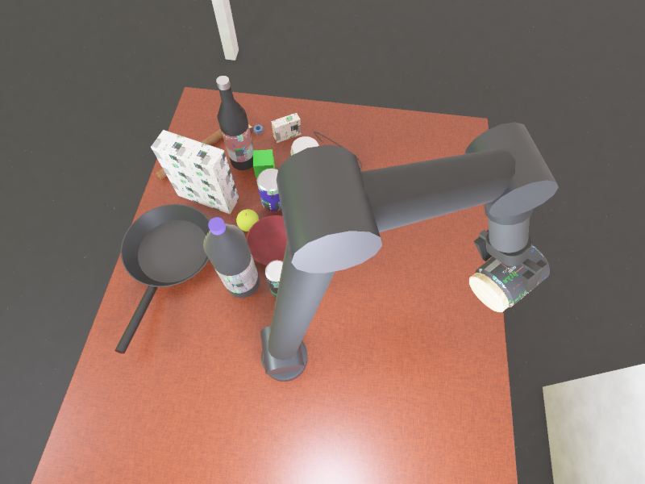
i need the depth for the jar at (503, 281)
Options: 25.2 inches | 38.0 inches
Answer: 25.2 inches
From the camera, how far is the cube at (263, 160)?
Options: 44.8 inches | 22.3 inches | 89.9 inches
Answer: 44.8 inches
More than 100 inches between the camera and the bowl at (268, 239)?
Options: No | Yes
Answer: No
In this picture, how far from the camera is the point at (447, 110)?
Options: 174.9 inches | 354.5 inches | 718.3 inches | 86.3 inches
Answer: 86.3 inches
For this image, determine the depth of the pan at (162, 254).
Options: 76.6 inches | 258.4 inches | 41.7 inches | 140.7 inches
Answer: 41.7 inches
Between the point at (518, 307) and the point at (240, 223), which is nearer the lens?
Options: the point at (240, 223) | the point at (518, 307)
Answer: the point at (240, 223)
The point at (528, 141) is how far from the camera?
Options: 28.0 inches | 18.9 inches
Answer: 18.9 inches
